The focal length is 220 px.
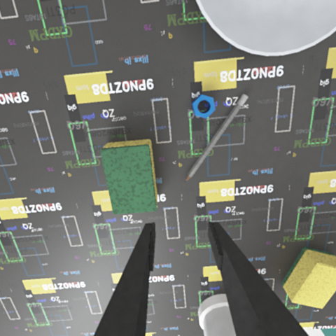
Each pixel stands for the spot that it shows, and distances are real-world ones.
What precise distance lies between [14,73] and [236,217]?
36.6 cm

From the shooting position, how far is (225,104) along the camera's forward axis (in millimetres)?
281

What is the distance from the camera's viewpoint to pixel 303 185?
0.32 metres

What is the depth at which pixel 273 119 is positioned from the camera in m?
0.29

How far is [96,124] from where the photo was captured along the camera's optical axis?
289mm

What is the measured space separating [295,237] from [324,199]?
3.00 inches

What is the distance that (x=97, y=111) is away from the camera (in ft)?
0.93

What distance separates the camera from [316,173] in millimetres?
317

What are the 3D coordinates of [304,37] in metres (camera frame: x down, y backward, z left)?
(-0.140, -0.231, -0.146)

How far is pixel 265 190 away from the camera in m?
0.33

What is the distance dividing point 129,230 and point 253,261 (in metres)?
0.22

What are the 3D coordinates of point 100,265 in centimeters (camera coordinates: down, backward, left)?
(17.0, -37.4, 11.7)

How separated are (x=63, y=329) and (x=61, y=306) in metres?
0.06

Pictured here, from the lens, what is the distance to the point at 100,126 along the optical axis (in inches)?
11.41

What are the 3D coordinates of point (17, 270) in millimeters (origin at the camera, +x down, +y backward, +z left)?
(180, -377, 265)

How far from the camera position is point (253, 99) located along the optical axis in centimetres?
28.0
